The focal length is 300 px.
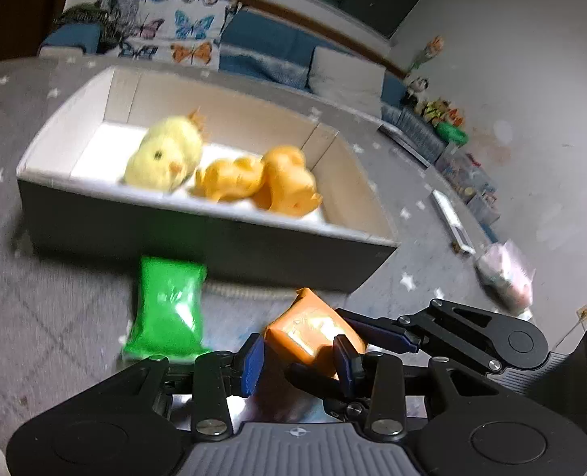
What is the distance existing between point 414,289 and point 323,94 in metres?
1.86

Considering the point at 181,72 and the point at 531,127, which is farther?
the point at 531,127

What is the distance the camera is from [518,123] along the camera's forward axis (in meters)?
1.63

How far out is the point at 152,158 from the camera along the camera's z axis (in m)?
0.21

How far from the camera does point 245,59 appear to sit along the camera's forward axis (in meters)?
1.60

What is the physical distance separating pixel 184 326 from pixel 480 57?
9.118 feet

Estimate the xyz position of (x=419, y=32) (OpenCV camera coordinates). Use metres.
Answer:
(1.204, -2.074, 2.266)

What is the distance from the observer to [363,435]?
0.06 meters

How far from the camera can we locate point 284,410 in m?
0.17

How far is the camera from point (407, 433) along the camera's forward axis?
0.06 m

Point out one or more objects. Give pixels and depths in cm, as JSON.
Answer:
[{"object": "orange packet", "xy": [311, 334], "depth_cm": 15.3}, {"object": "pink bag", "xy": [505, 271], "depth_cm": 40.6}, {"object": "grey box", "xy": [200, 231], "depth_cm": 17.6}, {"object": "yellow plush chick", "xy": [166, 154], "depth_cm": 21.5}, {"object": "green packet", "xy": [168, 310], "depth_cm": 16.0}]

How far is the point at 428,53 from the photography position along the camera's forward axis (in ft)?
7.13

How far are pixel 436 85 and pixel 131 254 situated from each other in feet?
9.16

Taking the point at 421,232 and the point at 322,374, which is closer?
the point at 322,374

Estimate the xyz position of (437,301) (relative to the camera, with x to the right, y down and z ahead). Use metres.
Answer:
(0.098, 0.042, 0.185)

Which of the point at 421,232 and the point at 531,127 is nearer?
the point at 421,232

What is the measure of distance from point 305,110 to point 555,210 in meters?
1.93

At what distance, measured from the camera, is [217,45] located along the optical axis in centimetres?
133.3
